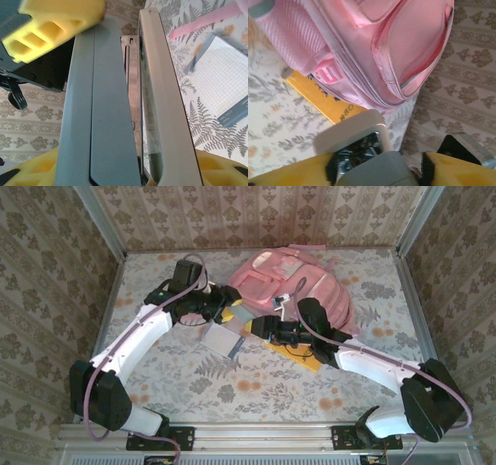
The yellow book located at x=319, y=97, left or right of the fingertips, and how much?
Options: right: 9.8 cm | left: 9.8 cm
left: 9.8 cm
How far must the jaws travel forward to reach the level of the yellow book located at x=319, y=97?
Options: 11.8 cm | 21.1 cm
21.1 cm
